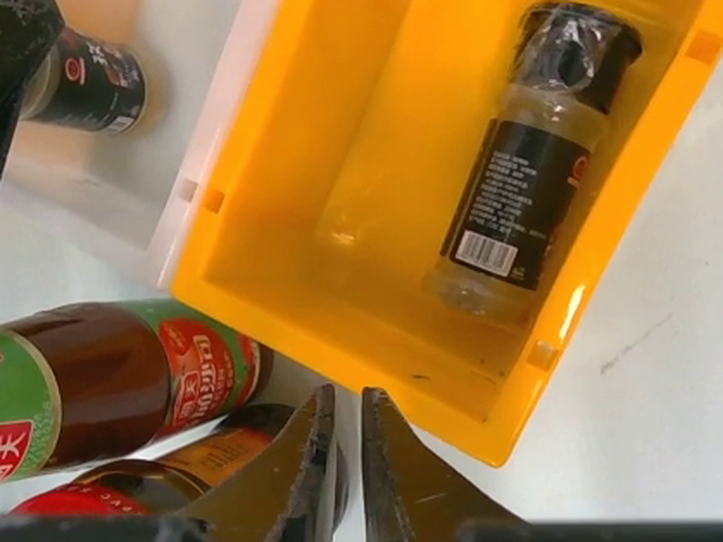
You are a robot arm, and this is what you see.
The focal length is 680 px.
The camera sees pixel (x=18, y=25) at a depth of 19.8 centimetres.
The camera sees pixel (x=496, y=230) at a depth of 22.6 centimetres.
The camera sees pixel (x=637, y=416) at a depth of 24.8 centimetres.
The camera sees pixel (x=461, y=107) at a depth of 26.9 centimetres.
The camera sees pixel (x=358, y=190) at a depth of 28.0 centimetres.
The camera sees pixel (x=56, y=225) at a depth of 23.6 centimetres.
